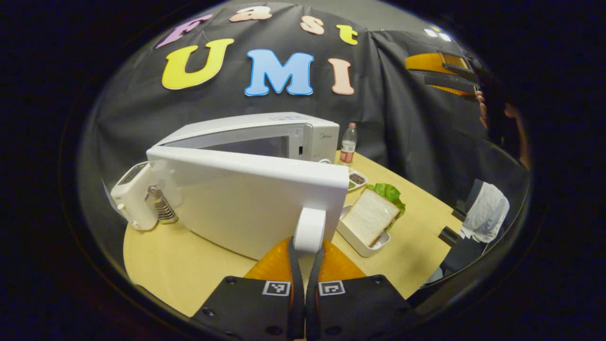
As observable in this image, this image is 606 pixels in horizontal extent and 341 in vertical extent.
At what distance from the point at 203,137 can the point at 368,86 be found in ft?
3.533

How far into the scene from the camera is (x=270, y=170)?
0.127 metres

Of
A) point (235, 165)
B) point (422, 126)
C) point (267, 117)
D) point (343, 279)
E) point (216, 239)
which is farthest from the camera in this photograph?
point (422, 126)

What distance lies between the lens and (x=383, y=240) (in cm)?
30.9

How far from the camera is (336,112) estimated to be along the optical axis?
32.59 inches

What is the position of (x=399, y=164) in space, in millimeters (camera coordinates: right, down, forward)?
(732, -81, 982)

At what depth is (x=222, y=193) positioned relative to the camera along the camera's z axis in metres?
0.156

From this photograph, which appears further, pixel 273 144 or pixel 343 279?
pixel 273 144

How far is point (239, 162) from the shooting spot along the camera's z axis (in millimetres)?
134

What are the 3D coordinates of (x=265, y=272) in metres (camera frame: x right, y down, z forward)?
(-0.025, 0.076, 0.080)

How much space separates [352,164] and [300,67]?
65.9cm

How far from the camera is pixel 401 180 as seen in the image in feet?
2.095

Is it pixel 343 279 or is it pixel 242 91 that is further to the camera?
pixel 242 91

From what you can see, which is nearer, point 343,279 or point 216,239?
point 343,279

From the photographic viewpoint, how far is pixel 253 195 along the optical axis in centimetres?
14.5

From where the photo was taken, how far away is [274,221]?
16.2 cm

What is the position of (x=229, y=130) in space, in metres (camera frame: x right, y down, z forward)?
(-0.154, -0.102, 0.280)

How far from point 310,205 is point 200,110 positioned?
680mm

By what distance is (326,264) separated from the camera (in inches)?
3.54

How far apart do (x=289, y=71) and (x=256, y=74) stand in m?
0.172

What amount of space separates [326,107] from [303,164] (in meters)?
0.797

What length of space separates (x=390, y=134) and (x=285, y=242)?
1.148 metres

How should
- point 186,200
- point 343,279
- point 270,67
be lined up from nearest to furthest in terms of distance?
point 343,279
point 186,200
point 270,67
